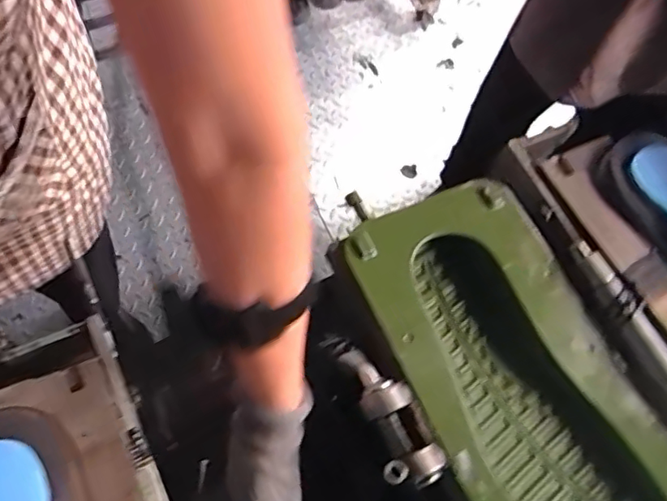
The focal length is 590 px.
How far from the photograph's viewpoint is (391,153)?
1.595 meters

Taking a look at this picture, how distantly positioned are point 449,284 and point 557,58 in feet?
2.197

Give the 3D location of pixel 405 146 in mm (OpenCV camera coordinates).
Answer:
(173, -271, 1599)

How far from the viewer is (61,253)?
0.625 metres

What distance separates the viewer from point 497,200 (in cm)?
56.1

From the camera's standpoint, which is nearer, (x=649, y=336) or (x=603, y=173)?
(x=649, y=336)

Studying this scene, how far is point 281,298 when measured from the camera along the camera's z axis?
0.395m

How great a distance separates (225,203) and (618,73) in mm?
910

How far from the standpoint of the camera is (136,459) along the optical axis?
1.387ft

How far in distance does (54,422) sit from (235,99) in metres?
0.286

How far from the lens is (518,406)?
20.62 inches

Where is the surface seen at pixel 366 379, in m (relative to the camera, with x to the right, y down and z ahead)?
(0.022, 0.101, 0.469)

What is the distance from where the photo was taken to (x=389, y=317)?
0.497 metres

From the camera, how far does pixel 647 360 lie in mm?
527

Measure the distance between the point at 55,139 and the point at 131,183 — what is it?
0.365 metres

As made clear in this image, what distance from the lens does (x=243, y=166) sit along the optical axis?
1.117ft

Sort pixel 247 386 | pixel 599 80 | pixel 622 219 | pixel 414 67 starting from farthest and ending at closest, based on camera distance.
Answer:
pixel 414 67, pixel 599 80, pixel 622 219, pixel 247 386

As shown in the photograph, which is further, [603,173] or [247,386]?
[603,173]

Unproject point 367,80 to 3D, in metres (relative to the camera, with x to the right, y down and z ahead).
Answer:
(0.080, -0.469, 1.679)

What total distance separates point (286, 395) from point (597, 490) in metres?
0.255

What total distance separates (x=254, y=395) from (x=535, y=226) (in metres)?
0.296

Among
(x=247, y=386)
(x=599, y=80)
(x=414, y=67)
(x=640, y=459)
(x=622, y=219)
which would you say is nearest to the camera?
(x=247, y=386)

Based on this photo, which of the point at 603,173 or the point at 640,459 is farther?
the point at 603,173
